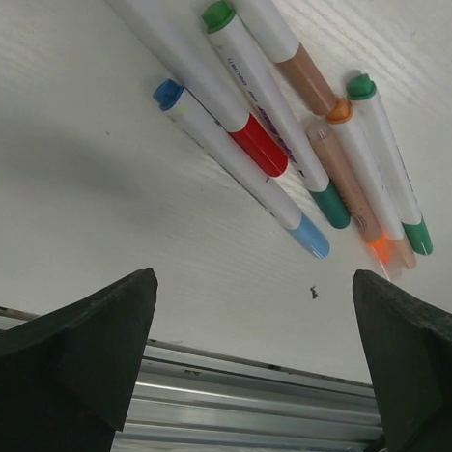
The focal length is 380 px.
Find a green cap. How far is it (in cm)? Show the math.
Pixel: (360, 87)
Edges: (347, 86), (376, 86)
Size in the image = 376 - 347 = 29 px
Real size ≈ 1.3 cm
Distance = focal length · real size / size in the image = 380 · 1.3 / 29 = 17.0 cm
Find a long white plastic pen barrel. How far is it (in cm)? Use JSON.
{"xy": [176, 100], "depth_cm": 15.0}
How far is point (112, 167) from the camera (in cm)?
16.4
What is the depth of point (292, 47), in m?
0.15
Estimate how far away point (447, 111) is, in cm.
19.0
